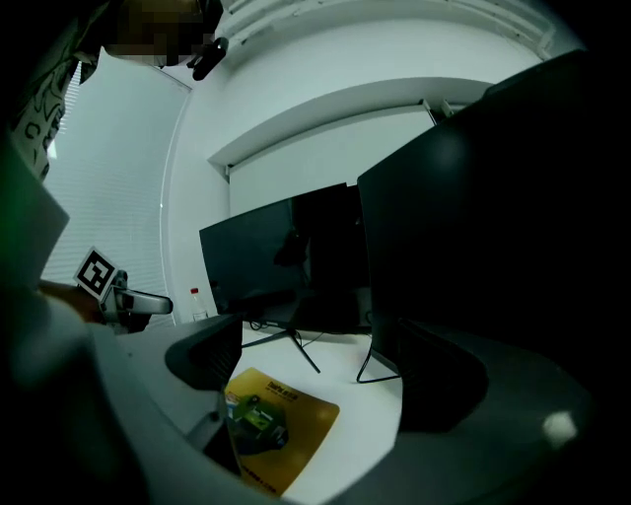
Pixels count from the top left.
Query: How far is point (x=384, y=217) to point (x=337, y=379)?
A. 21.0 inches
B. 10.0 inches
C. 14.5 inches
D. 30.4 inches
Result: C
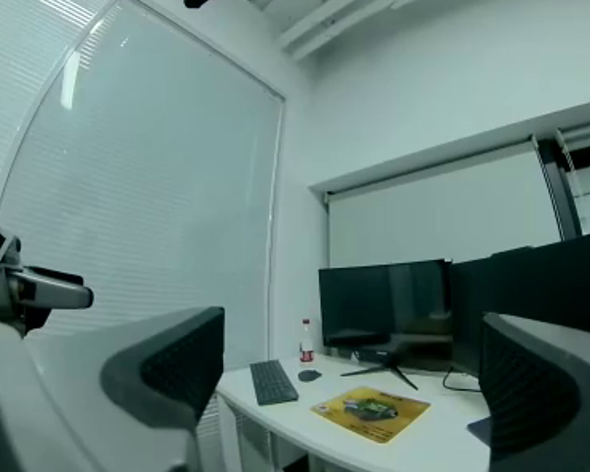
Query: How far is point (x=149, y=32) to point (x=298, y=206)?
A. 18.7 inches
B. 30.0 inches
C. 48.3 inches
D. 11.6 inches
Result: C
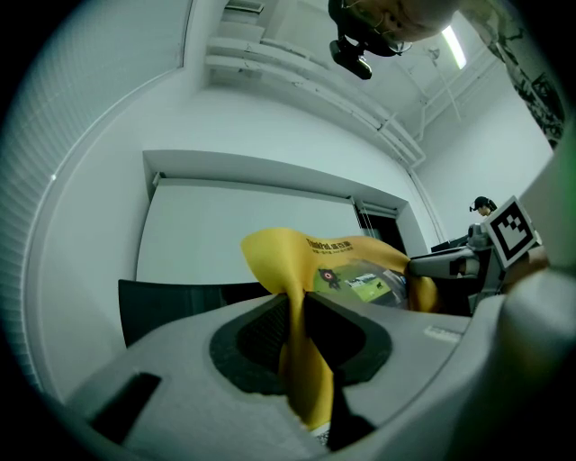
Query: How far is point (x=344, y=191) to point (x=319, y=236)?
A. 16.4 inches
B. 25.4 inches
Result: A
